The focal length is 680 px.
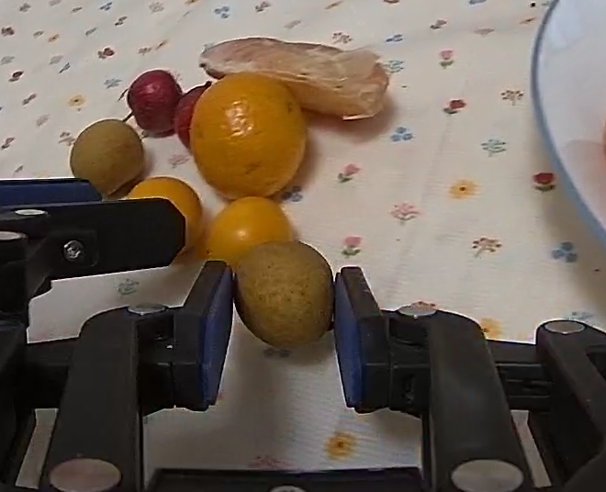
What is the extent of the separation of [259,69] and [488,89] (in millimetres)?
80

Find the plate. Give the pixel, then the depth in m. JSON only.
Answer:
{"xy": [589, 23], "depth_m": 0.194}

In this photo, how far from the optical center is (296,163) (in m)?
0.212

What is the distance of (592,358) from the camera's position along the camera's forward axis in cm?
8.6

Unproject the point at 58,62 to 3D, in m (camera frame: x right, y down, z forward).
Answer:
(-0.124, -0.090, 0.322)

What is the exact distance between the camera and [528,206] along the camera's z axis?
19.5 centimetres

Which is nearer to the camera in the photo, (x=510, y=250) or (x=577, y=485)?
(x=577, y=485)

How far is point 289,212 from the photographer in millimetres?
220

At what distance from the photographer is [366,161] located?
0.739ft

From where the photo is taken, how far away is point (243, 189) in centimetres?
21.0

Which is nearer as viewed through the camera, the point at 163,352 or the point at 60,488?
the point at 60,488

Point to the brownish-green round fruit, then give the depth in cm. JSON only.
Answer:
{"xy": [283, 294], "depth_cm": 13.8}

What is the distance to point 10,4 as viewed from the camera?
14.23 inches

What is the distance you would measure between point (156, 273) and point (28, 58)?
0.624 feet

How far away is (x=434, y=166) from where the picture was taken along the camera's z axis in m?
0.216

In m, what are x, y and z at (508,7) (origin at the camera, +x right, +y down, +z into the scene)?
(0.086, -0.096, 0.261)

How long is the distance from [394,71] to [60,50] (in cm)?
18.2

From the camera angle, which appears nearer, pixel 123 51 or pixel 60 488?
pixel 60 488

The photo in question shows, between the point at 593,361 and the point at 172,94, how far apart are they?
0.200 m
